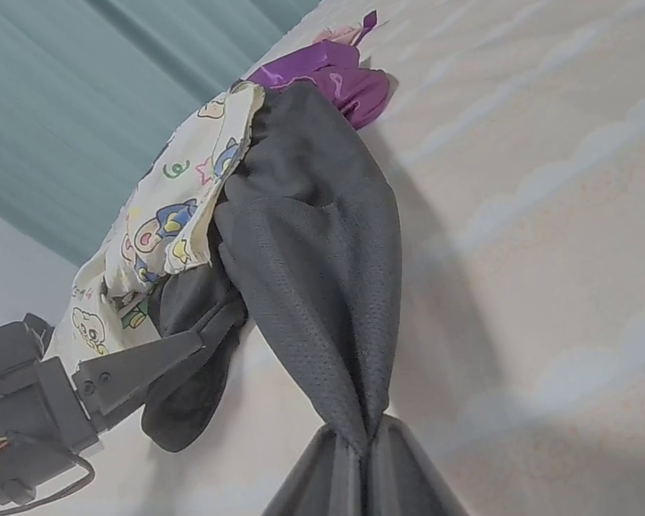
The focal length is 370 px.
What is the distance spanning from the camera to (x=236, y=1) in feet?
4.046

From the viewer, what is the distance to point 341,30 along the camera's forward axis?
45.1 centimetres

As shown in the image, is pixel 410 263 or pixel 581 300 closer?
pixel 581 300

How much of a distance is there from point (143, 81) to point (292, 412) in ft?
5.675

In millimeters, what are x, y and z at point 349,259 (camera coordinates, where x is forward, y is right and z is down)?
(141, 10, 1)

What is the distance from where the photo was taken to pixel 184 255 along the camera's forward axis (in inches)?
9.77

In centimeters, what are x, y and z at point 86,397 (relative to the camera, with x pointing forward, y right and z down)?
(18.5, -13.5, 8.0)

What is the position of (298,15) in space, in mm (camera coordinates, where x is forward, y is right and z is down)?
(1285, -108, -955)

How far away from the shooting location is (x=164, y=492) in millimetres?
214

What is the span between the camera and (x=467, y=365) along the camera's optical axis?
0.124 metres

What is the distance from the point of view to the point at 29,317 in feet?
6.601

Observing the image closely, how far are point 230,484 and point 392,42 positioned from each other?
1.317 ft

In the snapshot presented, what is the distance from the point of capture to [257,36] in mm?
1343

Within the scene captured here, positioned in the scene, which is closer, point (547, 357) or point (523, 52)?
point (547, 357)

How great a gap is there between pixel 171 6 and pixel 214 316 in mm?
1541

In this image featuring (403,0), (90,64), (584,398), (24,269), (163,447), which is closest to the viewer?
(584,398)

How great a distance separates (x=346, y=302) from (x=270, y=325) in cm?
2.8

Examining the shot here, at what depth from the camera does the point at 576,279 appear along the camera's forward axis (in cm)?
10.9

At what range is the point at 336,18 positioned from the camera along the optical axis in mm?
619

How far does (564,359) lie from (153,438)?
0.239 meters

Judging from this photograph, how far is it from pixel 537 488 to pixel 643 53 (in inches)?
7.58

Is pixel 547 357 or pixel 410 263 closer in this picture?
pixel 547 357

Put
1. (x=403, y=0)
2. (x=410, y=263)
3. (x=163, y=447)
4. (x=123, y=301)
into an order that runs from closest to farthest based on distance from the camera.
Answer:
(x=410, y=263)
(x=163, y=447)
(x=123, y=301)
(x=403, y=0)
